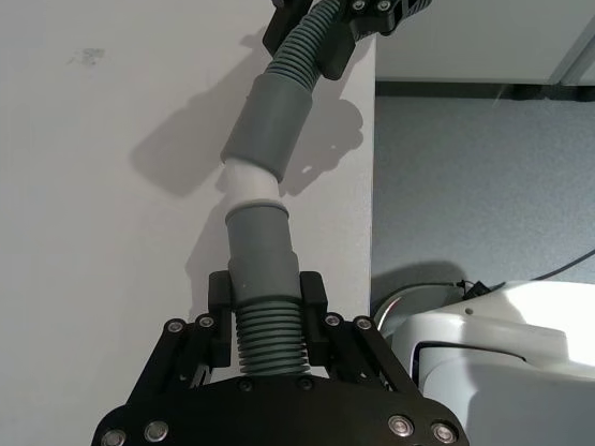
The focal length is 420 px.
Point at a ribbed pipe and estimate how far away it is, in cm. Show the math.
Position in the image: (269, 325)
Edge pixels: (238, 341), (301, 335)
Size in pixels = √((301 - 238)² + (341 - 335)²) = 63 px
Physical size ≈ 2.2 cm
Distance from the camera = focal length · physical size / size in pixels = 420 · 2.2 / 63 = 14.7 cm
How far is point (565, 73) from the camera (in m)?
1.076
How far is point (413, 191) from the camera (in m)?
1.088
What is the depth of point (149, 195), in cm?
25.9
